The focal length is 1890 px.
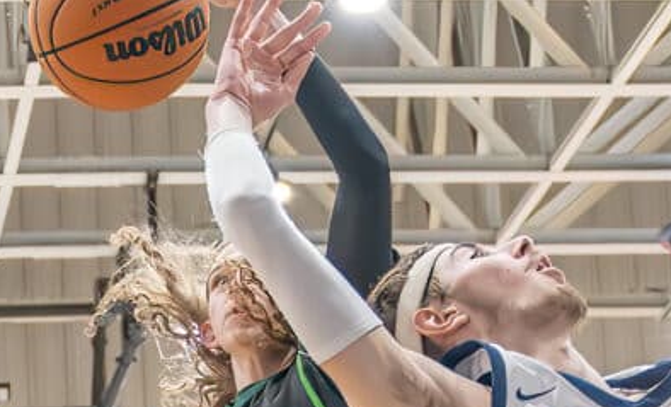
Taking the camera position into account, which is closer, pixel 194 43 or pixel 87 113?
pixel 194 43

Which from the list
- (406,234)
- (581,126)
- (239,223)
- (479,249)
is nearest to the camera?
(239,223)

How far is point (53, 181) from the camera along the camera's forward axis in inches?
476

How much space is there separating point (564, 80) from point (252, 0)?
7.63 metres

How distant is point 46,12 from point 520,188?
37.3 ft

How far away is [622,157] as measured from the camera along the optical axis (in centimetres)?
1223

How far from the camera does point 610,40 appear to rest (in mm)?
10908

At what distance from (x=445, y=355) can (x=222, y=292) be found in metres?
1.01

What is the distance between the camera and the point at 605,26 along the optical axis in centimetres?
1088

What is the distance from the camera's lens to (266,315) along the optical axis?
3952 millimetres

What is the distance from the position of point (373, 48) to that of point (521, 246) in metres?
11.8

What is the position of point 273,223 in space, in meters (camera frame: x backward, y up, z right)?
(-2.77, -0.03, -0.09)

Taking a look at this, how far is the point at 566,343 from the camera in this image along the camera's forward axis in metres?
3.17

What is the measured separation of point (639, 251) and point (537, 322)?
10.7 metres

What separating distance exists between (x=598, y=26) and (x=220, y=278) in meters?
7.20

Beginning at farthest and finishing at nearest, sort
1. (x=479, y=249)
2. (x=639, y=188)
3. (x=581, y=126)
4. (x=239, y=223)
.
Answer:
(x=639, y=188), (x=581, y=126), (x=479, y=249), (x=239, y=223)

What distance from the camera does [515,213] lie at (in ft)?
42.7

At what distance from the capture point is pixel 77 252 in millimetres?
13279

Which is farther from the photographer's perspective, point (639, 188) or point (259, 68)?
point (639, 188)

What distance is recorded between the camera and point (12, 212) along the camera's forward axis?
1539 cm

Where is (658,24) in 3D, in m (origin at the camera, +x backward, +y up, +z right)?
(-9.84, 0.93, 1.68)

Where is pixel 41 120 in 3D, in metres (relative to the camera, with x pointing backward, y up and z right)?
(-15.19, 0.66, -2.33)
